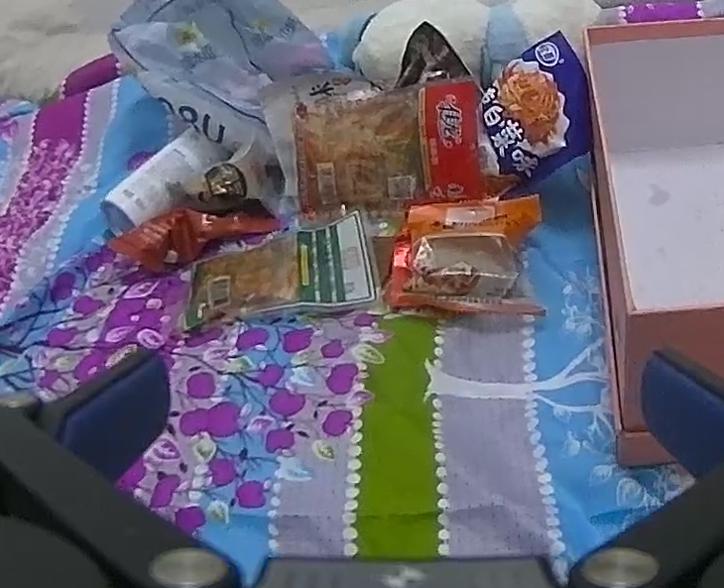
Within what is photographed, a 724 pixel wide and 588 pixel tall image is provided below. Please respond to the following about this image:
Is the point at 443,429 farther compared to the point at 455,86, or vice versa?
the point at 455,86

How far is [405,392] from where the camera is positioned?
440 mm

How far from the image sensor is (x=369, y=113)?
577 mm

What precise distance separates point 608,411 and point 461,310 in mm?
116

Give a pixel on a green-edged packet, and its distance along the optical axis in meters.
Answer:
(287, 275), 0.543 meters

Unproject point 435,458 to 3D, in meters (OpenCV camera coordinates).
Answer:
(0.040, 0.092, 0.400)

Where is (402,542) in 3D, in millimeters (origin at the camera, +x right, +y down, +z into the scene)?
(19, 129, 365)

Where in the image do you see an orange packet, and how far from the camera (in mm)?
[460, 258], 476 mm

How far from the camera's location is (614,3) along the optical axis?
69.4 cm

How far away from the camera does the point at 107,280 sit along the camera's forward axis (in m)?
0.594

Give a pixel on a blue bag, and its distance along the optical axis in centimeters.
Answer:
(535, 114), 50.5 centimeters

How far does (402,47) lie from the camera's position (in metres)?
0.599

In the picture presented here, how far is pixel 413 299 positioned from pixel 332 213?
0.140m

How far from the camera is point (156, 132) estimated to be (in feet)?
2.380

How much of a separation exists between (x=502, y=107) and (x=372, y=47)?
16.1cm

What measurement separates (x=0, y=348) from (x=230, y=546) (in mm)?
273

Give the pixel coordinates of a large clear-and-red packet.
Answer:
(386, 154)

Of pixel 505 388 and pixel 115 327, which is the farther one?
pixel 115 327

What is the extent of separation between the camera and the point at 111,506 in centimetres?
7.0

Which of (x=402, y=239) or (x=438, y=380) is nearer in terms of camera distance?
(x=438, y=380)

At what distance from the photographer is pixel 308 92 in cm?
59.9
